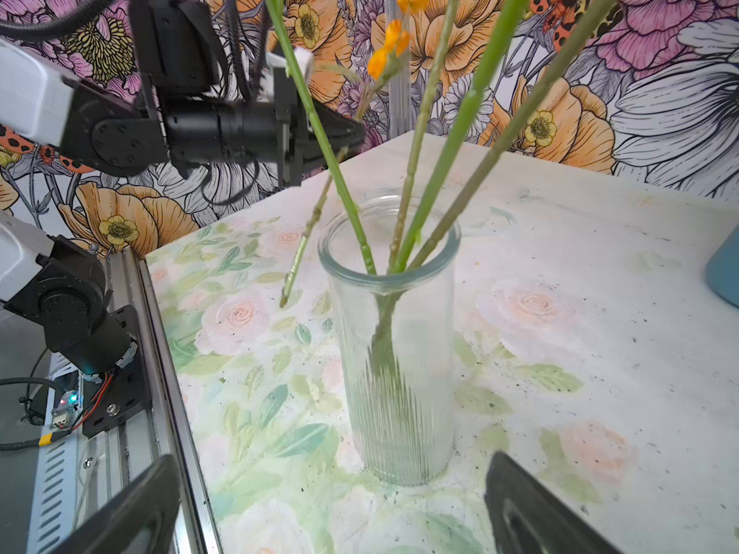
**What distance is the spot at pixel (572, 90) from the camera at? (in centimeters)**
58.1cm.

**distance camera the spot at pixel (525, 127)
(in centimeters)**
66.3cm.

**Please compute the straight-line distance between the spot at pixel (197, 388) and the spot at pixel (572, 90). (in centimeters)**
71.6cm.

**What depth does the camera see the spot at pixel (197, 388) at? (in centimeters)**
33.0cm.

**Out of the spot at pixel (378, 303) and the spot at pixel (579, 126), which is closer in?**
The spot at pixel (378, 303).

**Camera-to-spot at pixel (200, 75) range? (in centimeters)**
28.3cm.

